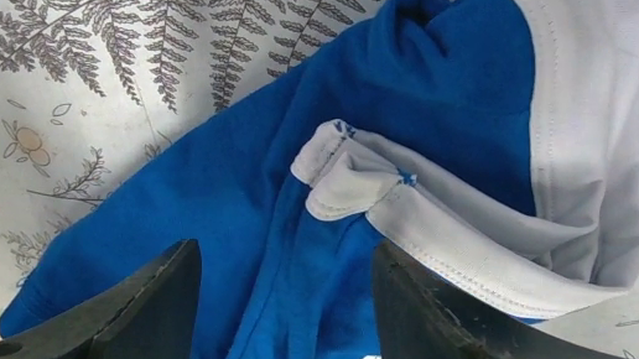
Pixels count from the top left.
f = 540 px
I want to know the distance between the gripper fingertips and the blue fabric @ [421, 77]. 2.3 inches
